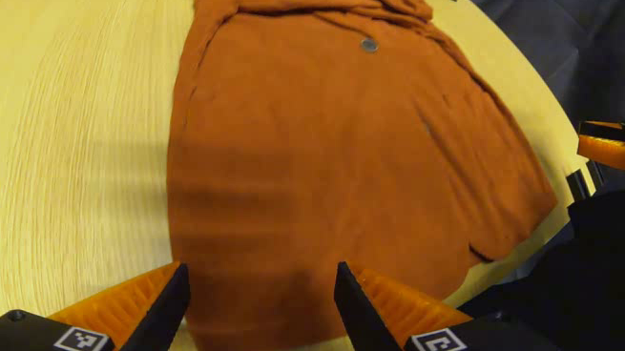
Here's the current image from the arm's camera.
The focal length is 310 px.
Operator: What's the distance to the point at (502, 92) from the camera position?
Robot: 39.9 cm
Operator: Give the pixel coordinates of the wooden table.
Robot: (45, 120)
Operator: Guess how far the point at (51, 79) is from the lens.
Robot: 16.8 cm
